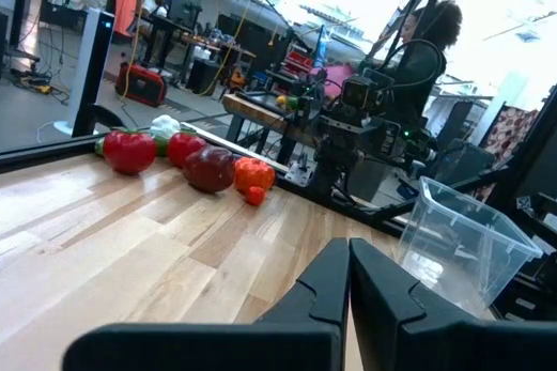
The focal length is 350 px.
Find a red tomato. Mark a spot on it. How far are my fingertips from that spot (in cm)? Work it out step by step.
Where the fingertips would meet: at (351, 256), depth ≈ 11.0 cm
Red tomato: at (128, 145), depth ≈ 50.2 cm
Ahead = object depth - fingertip depth = 50.2 - 11.0 = 39.2 cm
Right of the fingertips ≈ -28.8 cm
Down from the fingertips ≈ -9.1 cm
Total distance = √(ahead² + right² + down²) = √(39.2² + (-28.8)² + (-9.1)²) = 49.5 cm
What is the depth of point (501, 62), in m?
4.602
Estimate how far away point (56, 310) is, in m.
0.271
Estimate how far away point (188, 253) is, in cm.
40.9
